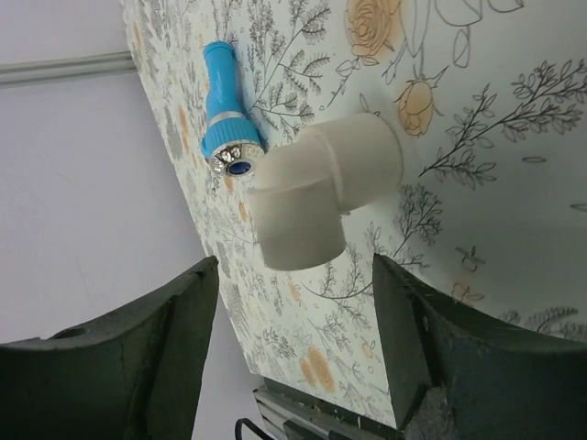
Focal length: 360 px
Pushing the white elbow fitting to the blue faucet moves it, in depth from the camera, farther
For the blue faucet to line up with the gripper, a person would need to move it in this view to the right.
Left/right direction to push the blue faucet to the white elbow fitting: right.
